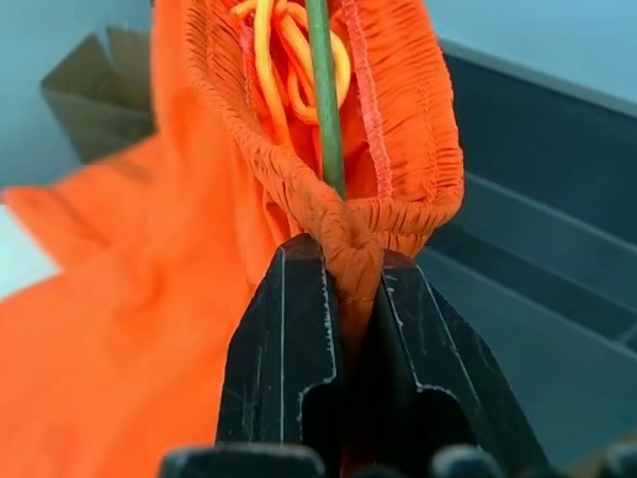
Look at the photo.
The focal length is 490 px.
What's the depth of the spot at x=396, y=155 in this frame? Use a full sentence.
The camera sees the spot at x=396, y=155 at a depth of 125 mm.
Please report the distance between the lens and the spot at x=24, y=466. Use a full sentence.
The photo places the spot at x=24, y=466 at a depth of 243 mm.
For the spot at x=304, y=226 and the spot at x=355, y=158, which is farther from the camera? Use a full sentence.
Between the spot at x=304, y=226 and the spot at x=355, y=158, the more distant from the lens is the spot at x=355, y=158.
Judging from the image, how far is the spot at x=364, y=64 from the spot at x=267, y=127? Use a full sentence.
The Euclidean distance from the spot at x=364, y=64 to the spot at x=267, y=127 measures 32 mm.
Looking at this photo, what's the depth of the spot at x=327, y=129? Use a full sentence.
In camera coordinates, the spot at x=327, y=129 has a depth of 116 mm.
